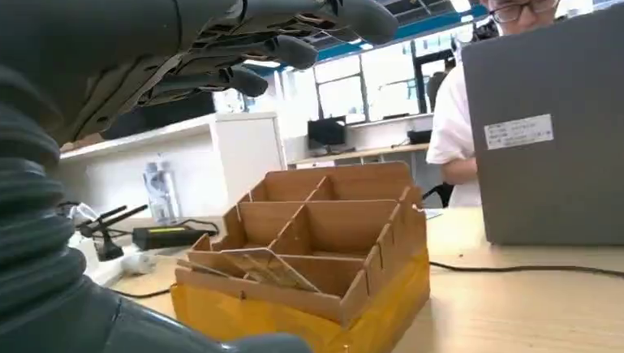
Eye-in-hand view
In this image, the depth of the organizer seen at 320,243 is roughly 34 centimeters.
The distance between the camera and the spot at 515,206 comes out to 39 centimeters.
The estimated depth of the spot at 523,187 from the camera is 38 centimeters.
